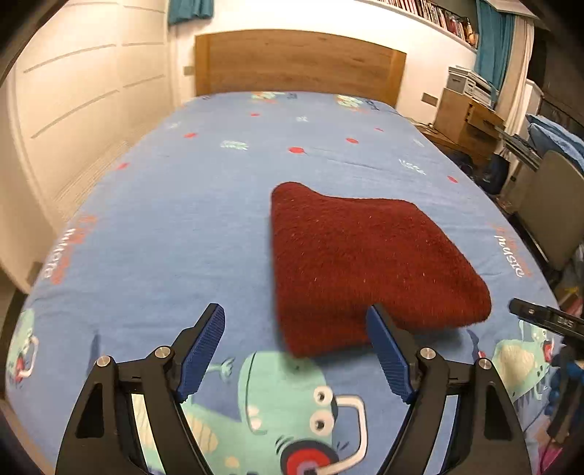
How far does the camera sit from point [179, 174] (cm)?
Point [179, 174] sits about 48.0 cm away.
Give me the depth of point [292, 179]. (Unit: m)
About 0.482 m.
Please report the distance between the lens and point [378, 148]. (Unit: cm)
Its depth is about 68.5 cm.
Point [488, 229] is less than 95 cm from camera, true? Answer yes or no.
yes
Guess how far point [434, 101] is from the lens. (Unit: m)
About 1.419 m from the camera.
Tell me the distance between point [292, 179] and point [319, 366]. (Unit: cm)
Roughly 37.8 cm.
